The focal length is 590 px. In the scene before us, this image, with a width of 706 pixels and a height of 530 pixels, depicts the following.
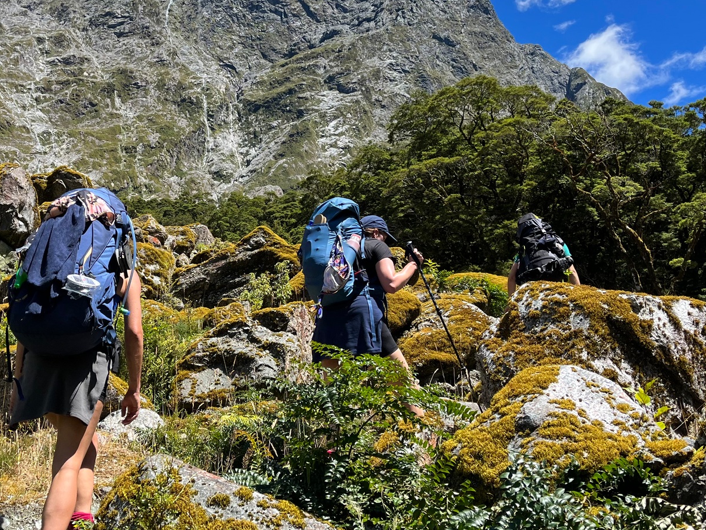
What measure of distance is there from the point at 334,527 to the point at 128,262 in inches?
67.4

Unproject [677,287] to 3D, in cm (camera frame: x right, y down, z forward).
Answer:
(1226, 75, 2479)

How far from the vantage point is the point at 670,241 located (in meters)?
23.7

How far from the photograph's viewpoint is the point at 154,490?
8.87 ft

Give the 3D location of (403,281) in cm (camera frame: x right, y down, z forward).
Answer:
(36, 12, 450)

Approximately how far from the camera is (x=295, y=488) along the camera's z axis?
10.7 feet

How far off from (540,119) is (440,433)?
2709 cm

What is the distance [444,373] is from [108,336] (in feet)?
13.3

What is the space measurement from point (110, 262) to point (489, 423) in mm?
2183

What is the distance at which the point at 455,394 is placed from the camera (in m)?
5.65

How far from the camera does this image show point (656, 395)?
15.0ft

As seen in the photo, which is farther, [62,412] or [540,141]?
[540,141]

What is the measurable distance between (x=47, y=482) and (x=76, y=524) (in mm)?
1320

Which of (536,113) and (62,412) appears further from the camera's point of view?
(536,113)

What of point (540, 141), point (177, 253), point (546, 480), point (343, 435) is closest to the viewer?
point (546, 480)

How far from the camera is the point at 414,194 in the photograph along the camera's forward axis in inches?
1202

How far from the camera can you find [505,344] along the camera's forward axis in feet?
15.7

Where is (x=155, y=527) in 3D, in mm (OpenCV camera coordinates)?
(-882, 1161, 2634)

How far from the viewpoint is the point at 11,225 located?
32.9 feet

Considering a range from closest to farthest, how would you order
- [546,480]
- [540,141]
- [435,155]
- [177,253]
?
1. [546,480]
2. [177,253]
3. [540,141]
4. [435,155]

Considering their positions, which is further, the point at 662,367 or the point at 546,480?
the point at 662,367

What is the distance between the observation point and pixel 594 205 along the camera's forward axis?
25413 mm

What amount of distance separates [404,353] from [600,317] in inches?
90.2
